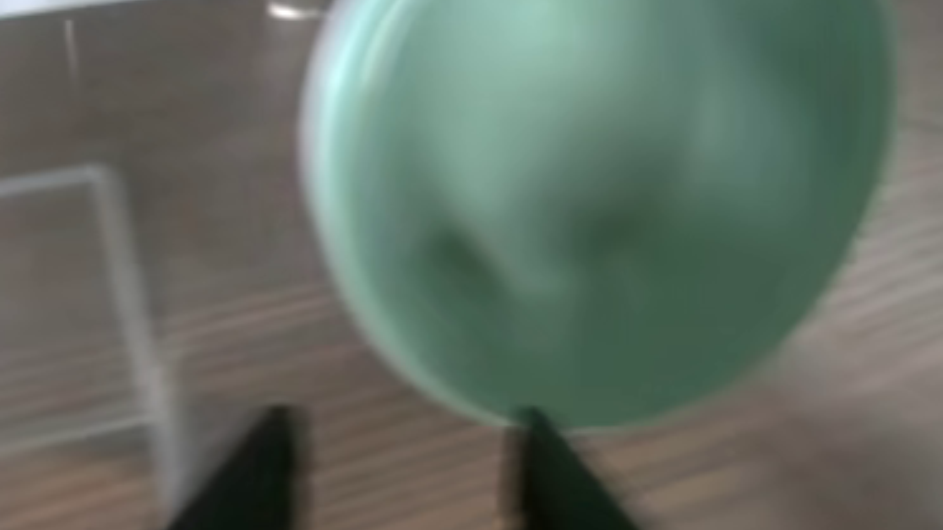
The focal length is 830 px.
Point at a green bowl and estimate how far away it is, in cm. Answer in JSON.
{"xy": [599, 90], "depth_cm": 20.7}
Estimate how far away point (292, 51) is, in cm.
21.1
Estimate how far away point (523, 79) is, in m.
0.20
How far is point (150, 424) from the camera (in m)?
0.23
